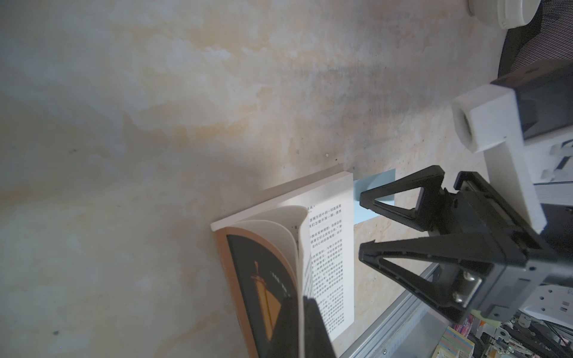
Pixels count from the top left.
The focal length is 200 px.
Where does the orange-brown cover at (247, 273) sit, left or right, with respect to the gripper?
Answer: left
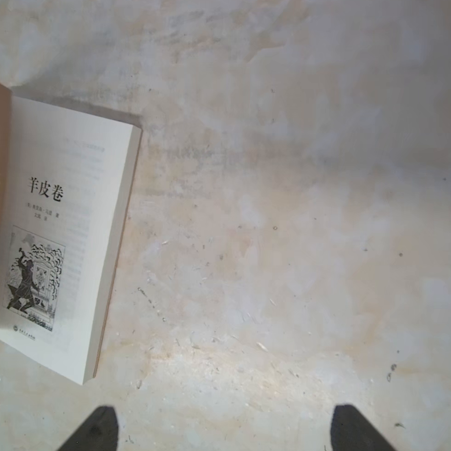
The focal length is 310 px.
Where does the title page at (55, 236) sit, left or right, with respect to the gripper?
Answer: left
